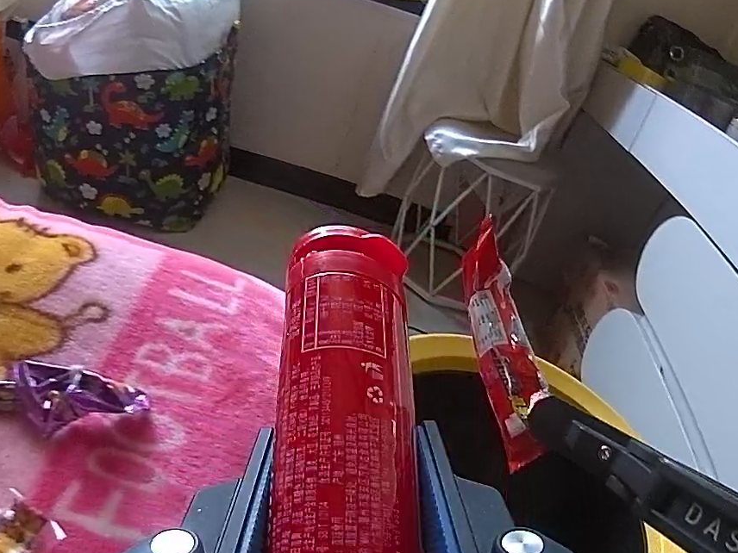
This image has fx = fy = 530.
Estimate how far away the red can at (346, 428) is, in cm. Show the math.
True size ~ 2.9 cm
Edges: (275, 425), (414, 432)
Size in pixels = sqrt((414 - 275)**2 + (432 - 425)**2) = 139 px
Distance = focal length * true size / size in pixels = 530 * 2.9 / 139 = 11.1 cm
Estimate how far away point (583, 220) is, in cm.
140.7
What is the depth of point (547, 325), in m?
1.348
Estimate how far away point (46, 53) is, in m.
0.899
